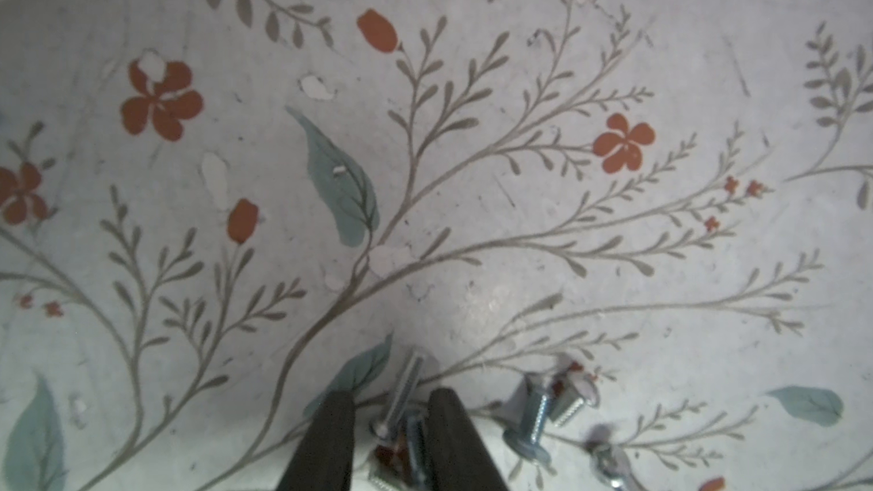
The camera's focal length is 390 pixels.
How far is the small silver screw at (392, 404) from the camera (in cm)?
9.1
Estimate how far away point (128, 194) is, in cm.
8.3
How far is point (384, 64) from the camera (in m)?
0.082
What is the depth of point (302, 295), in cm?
9.0
